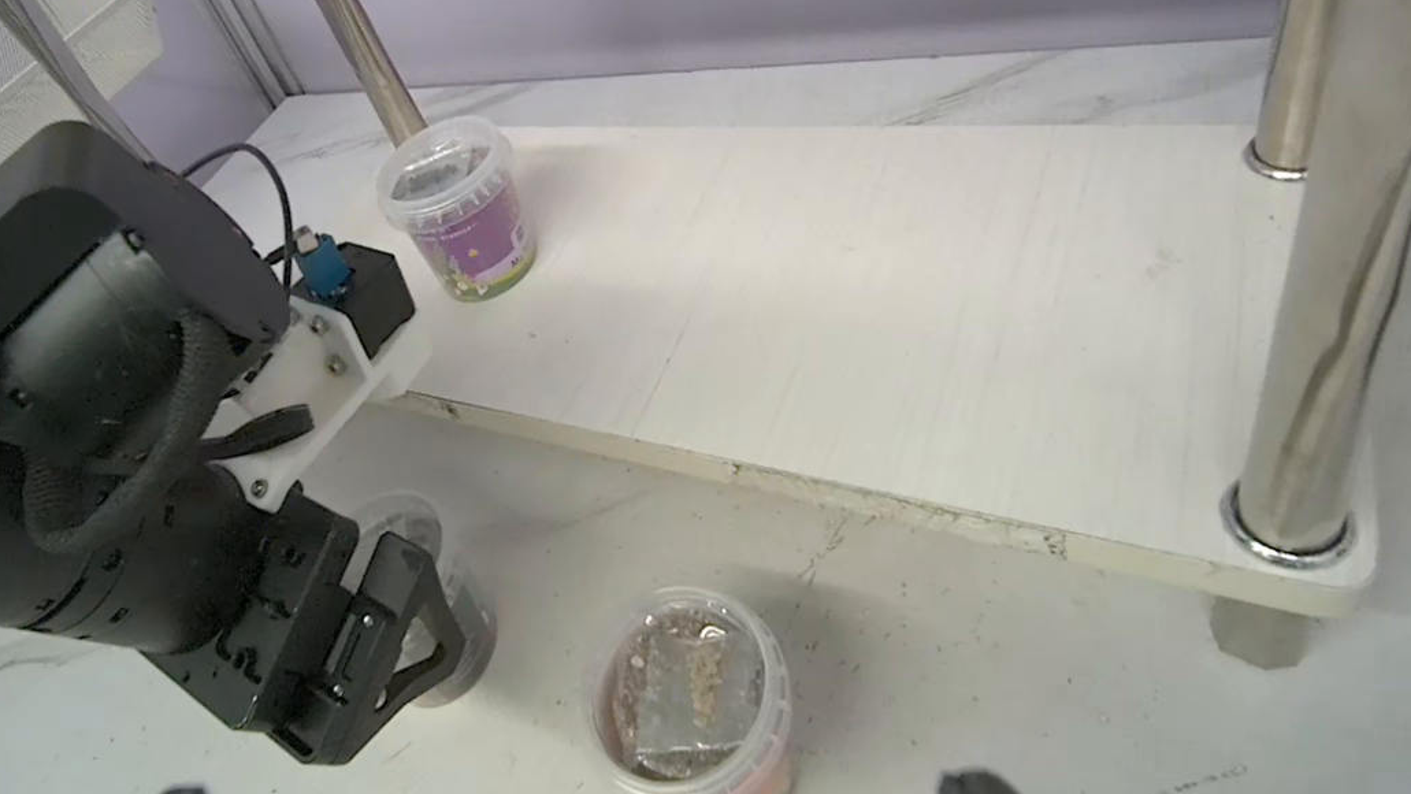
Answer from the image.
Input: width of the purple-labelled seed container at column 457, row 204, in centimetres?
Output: Something like 6.1 cm.
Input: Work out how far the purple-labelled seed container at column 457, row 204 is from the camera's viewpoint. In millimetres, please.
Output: Depth: 428 mm.
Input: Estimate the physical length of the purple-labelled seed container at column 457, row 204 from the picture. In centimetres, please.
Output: I make the purple-labelled seed container at column 457, row 204 about 8.9 cm.
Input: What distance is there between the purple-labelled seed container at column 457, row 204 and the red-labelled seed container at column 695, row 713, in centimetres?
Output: Just about 23.2 cm.
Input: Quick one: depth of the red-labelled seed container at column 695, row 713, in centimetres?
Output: About 29.4 cm.
